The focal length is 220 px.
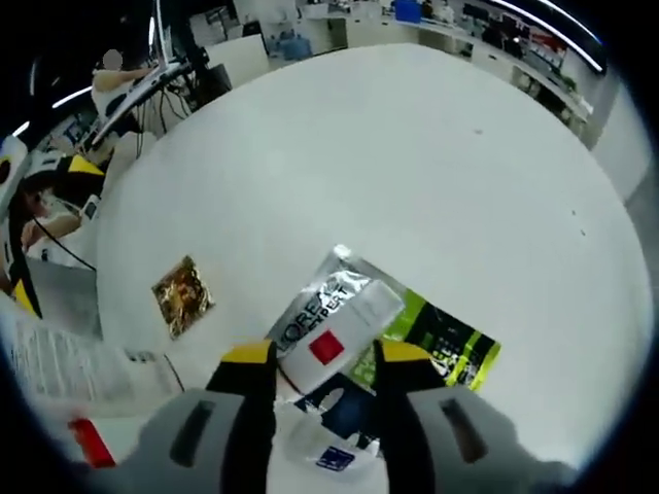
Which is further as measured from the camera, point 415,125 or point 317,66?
point 317,66

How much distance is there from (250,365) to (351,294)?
92mm

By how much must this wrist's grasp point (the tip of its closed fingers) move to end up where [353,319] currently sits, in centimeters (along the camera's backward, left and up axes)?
(1.3, -0.3, 1.5)

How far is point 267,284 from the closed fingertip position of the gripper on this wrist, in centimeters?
7.3

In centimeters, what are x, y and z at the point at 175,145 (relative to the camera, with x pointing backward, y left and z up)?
(-29.7, 28.2, 18.7)

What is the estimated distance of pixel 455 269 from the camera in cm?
15.1

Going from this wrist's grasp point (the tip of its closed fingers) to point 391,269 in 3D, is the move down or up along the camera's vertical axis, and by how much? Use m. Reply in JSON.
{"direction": "up", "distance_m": 0.038}

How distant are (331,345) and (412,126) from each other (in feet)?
0.88

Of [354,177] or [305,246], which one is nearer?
[305,246]

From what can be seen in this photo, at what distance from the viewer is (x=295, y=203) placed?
196 mm

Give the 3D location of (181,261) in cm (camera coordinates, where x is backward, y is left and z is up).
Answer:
(-18.3, 14.7, -1.6)

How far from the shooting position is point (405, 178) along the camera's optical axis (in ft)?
0.64

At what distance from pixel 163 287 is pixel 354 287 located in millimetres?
189

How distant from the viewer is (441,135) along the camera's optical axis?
22.3 cm

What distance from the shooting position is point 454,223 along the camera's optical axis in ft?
0.55

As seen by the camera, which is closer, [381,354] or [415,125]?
[381,354]

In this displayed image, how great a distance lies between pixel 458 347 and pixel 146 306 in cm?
29.1

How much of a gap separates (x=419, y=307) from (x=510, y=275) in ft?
0.32

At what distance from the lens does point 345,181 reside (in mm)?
201

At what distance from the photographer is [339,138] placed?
0.23m

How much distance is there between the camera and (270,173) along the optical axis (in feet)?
0.72

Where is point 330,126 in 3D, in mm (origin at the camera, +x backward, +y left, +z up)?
(-247, -3, 153)

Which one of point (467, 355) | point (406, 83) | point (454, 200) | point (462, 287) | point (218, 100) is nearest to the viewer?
point (467, 355)

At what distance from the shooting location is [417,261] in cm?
15.8

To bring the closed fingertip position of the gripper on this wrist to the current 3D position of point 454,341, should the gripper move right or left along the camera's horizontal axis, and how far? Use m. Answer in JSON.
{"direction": "right", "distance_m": 0.079}

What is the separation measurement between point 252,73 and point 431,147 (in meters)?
1.94

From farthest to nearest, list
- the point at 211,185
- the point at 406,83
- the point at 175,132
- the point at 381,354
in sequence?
the point at 175,132 > the point at 406,83 > the point at 211,185 > the point at 381,354
